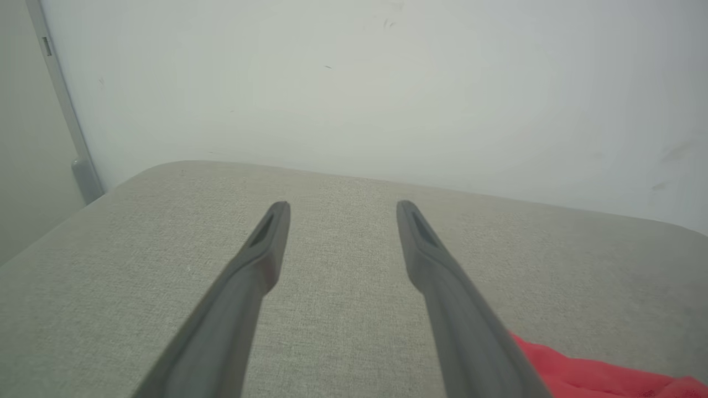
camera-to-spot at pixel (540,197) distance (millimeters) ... 677
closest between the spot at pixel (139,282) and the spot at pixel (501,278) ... spot at pixel (139,282)
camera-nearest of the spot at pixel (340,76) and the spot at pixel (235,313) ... spot at pixel (235,313)
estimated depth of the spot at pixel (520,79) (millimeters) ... 550
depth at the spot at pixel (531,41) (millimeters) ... 516
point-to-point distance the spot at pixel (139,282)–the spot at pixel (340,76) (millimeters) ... 490
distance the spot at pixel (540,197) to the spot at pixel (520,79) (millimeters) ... 305
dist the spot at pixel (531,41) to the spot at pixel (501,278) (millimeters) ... 476
